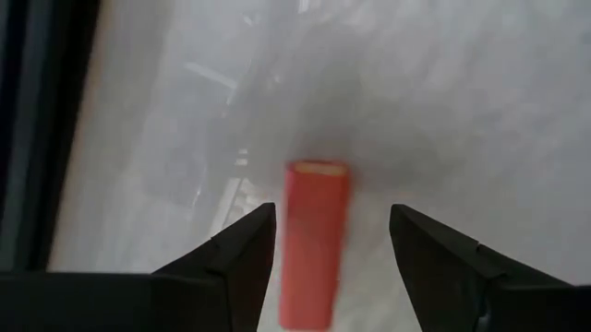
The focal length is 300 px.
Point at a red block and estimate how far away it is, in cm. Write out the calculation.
Pixel: (314, 242)
Endpoints: (281, 244), (341, 247)
Span in pixels = sqrt((341 - 281)^2 + (247 - 244)^2) = 60 px
Physical span ≈ 2.4 cm
Distance = focal length * physical span / span in pixels = 300 * 2.4 / 60 = 12.0 cm
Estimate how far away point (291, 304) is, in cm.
12.6
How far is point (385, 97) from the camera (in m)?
0.11
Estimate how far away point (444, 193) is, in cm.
12.5
